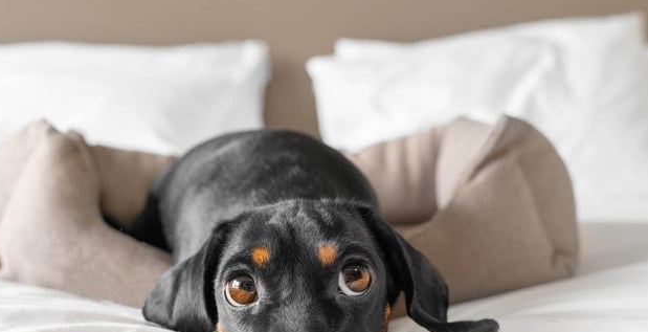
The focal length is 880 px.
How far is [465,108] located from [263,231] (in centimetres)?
158

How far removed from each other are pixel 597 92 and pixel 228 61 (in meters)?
1.13

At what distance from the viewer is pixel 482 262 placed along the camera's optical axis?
139 cm

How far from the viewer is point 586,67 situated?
2641mm

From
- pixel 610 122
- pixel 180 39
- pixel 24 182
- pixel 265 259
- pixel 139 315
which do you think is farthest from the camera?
pixel 180 39

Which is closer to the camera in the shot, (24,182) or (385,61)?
(24,182)

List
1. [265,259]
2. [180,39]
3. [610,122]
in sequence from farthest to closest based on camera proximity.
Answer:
[180,39]
[610,122]
[265,259]

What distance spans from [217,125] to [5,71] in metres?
0.66

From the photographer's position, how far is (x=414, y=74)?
266 centimetres

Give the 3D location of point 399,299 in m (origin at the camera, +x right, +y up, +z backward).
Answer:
(0.11, -0.20, -1.31)

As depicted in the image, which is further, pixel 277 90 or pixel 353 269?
pixel 277 90

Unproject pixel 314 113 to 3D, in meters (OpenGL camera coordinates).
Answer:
(-0.03, 0.18, -2.99)

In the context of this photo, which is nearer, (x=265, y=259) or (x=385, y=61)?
(x=265, y=259)

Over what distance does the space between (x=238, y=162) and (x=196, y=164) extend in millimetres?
142

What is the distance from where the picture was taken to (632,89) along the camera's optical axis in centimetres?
263

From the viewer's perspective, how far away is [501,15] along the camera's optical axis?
10.0ft

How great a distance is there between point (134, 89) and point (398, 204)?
1067 mm

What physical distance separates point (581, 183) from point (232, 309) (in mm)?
1655

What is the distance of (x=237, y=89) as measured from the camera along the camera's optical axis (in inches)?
107

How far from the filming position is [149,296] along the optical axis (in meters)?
1.14

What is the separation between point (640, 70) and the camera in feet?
8.78

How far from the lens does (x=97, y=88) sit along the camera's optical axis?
8.32ft

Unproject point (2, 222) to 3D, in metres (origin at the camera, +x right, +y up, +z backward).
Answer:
(-0.55, -0.10, -1.49)
